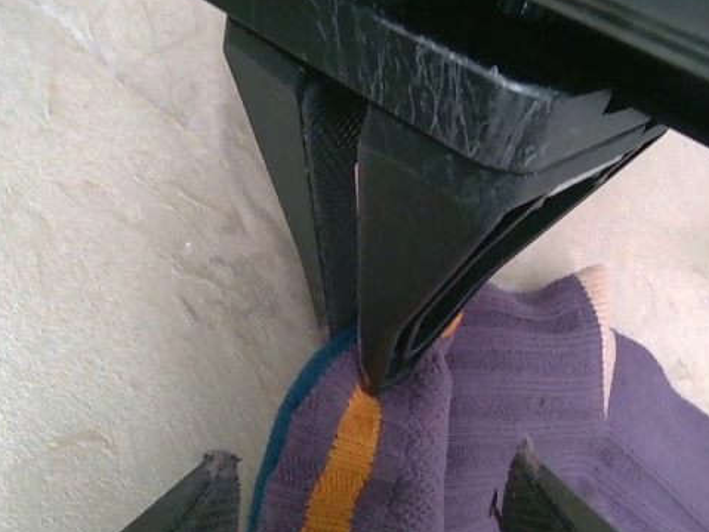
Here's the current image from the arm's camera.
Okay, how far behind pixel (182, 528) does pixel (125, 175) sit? 7.7 centimeters
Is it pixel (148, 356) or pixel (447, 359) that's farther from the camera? pixel (447, 359)
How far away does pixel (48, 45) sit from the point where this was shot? 15.0 centimeters
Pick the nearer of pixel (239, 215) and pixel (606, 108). pixel (606, 108)
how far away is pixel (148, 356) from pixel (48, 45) 8.3 centimeters
